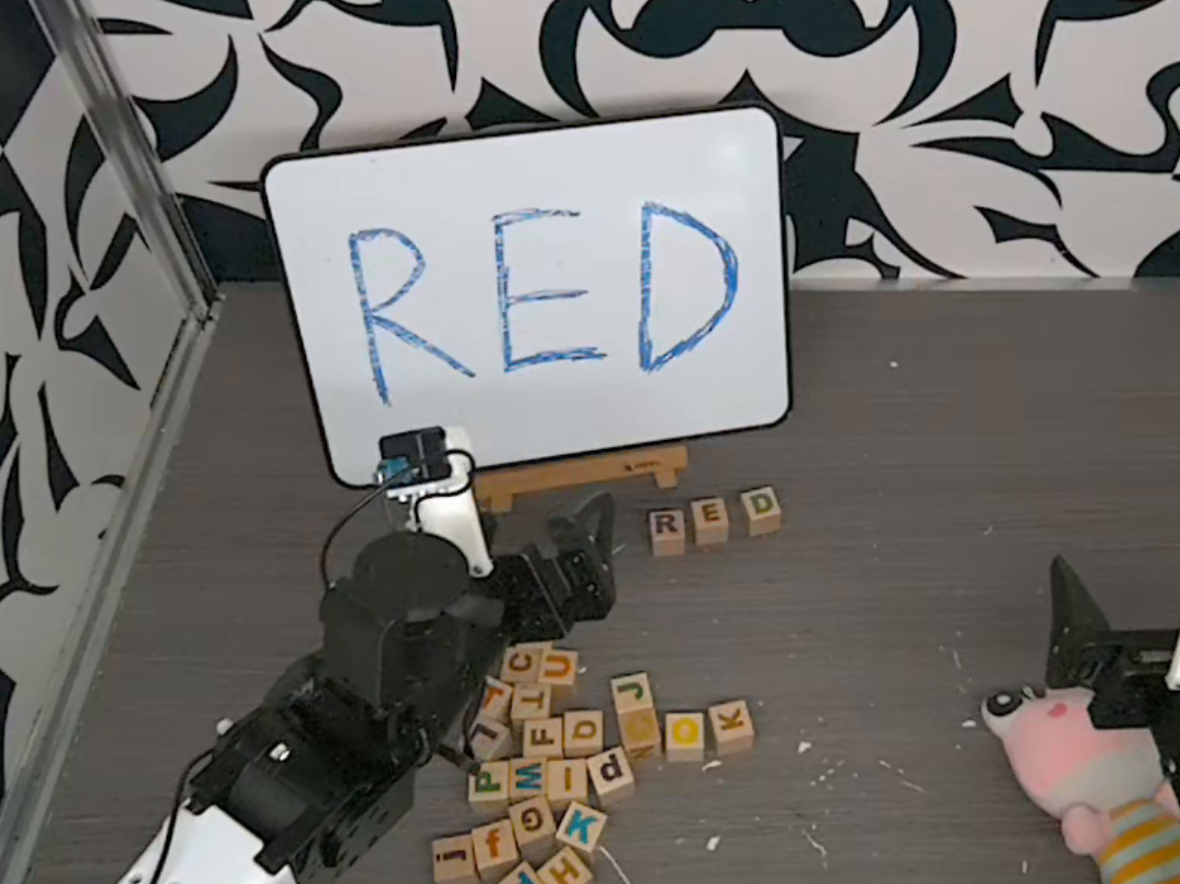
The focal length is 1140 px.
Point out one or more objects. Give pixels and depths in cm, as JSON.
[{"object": "white board reading RED", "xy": [503, 300], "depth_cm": 95.3}, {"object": "wooden block brown K", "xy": [733, 727], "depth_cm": 89.1}, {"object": "wooden block red f", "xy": [494, 847], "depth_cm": 83.1}, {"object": "wooden block brown H", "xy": [563, 874], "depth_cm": 81.9}, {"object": "wooden block green J", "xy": [631, 694], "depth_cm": 90.6}, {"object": "wooden board stand", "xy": [665, 467], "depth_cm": 103.7}]
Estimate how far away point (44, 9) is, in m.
0.981
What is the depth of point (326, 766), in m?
0.547
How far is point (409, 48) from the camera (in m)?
1.046
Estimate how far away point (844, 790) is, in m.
0.893
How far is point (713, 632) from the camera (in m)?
0.977
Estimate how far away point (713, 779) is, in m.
0.895
